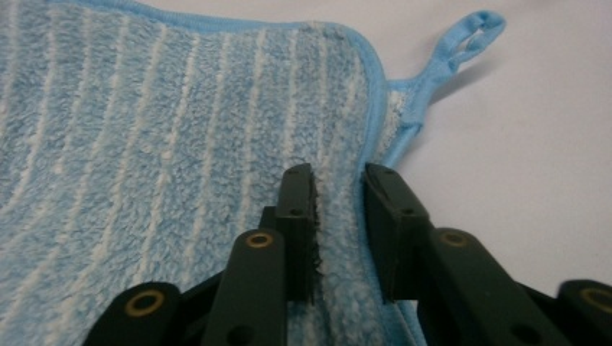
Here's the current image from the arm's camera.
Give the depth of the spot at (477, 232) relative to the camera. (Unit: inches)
Roughly 4.3 inches from the viewpoint.
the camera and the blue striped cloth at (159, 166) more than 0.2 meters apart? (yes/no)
No
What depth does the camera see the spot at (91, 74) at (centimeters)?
About 11.3 centimeters.
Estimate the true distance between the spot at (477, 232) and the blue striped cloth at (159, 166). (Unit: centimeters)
Around 11.0 centimeters, point to point.
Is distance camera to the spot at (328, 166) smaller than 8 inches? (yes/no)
Yes
